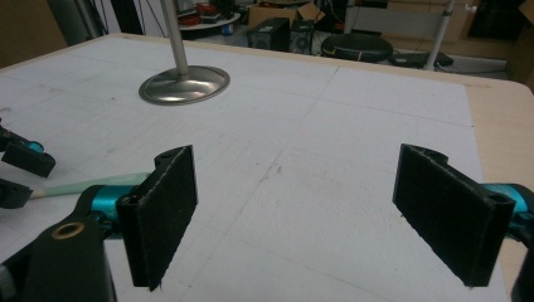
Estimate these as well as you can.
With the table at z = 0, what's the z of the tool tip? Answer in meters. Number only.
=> 0.117
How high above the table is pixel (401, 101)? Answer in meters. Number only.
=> 0.000
